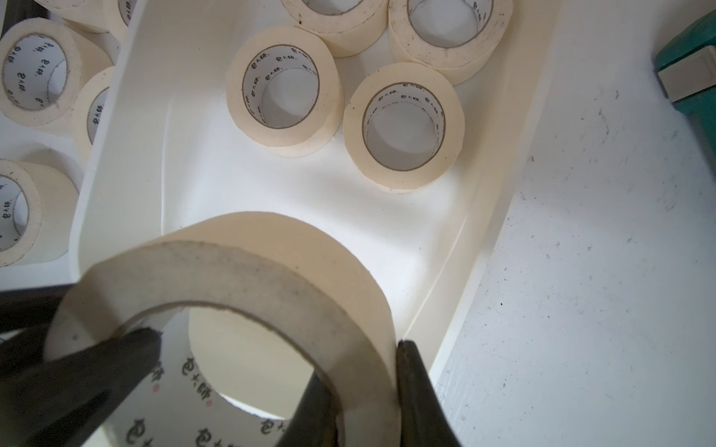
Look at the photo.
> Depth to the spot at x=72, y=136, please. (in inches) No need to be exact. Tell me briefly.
The z-distance from the camera to the spot at x=72, y=136 is 11 in.
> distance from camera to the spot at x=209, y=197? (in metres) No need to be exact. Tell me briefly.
The spot at x=209, y=197 lies at roughly 0.29 m from the camera.
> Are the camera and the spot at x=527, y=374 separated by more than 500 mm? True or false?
false
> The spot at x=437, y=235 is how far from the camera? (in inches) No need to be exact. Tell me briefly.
Relative to the camera, the spot at x=437, y=235 sits at a depth of 11 in.
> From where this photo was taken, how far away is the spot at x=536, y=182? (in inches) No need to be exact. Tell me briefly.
The spot at x=536, y=182 lies at roughly 11 in from the camera.
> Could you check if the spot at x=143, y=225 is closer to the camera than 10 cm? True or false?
false
